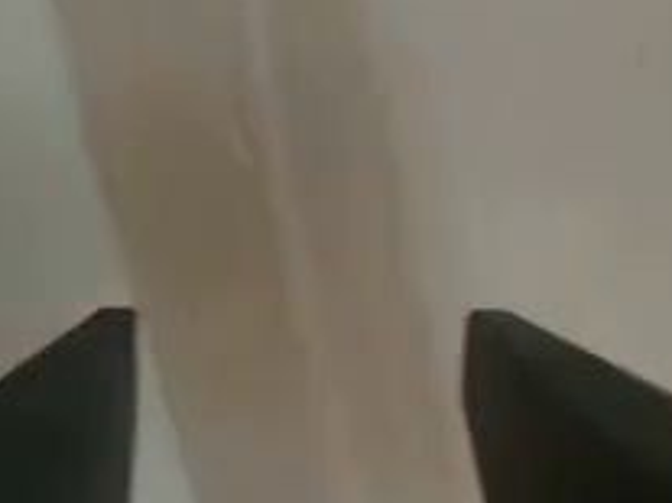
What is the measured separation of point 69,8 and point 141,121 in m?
0.015

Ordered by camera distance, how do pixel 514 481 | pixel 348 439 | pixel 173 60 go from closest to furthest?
pixel 514 481 < pixel 173 60 < pixel 348 439

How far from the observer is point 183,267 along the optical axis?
0.125 metres

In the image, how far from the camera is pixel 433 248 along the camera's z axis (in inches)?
5.47

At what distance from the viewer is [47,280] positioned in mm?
118

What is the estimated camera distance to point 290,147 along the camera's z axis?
0.127 m

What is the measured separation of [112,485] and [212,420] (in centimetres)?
4.2

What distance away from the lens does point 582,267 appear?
0.149m

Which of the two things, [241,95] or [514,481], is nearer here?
[514,481]

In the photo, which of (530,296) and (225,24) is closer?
(225,24)

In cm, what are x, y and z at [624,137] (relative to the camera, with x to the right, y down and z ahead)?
(3.8, -1.6, 14.7)

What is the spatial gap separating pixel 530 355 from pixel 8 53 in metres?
0.062

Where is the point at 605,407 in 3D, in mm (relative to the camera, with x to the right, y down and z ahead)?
(20, 12, 85)

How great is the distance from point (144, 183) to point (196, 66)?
1.5 cm

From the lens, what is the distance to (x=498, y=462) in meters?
0.101

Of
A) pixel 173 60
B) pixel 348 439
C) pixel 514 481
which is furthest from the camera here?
pixel 348 439

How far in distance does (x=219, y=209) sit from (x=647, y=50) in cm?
6.3

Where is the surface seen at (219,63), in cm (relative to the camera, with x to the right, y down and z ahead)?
(-1.4, -2.2, 12.1)

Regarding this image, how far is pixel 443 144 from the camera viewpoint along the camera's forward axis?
0.446 ft

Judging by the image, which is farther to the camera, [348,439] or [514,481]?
[348,439]

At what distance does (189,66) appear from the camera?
12.0 centimetres

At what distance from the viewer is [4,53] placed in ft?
0.363
